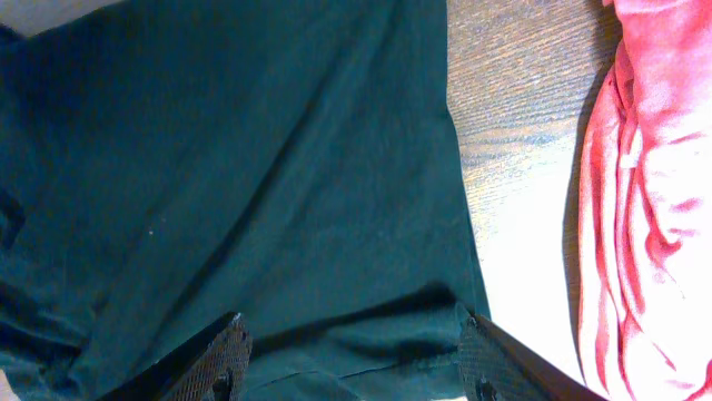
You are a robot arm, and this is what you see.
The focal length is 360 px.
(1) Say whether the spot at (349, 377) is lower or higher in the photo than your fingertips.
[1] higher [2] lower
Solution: 2
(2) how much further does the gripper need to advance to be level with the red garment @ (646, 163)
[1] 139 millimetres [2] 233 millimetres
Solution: 1
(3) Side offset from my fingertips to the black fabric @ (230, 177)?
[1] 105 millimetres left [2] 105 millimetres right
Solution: 1
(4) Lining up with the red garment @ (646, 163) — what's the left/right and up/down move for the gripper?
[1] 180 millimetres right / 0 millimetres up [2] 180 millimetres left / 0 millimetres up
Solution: 1
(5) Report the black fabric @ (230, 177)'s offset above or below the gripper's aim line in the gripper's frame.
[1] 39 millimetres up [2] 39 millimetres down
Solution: 2
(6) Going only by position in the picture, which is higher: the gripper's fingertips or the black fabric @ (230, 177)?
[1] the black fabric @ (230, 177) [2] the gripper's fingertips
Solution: 1
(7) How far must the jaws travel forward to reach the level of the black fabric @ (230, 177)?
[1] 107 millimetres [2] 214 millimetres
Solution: 2
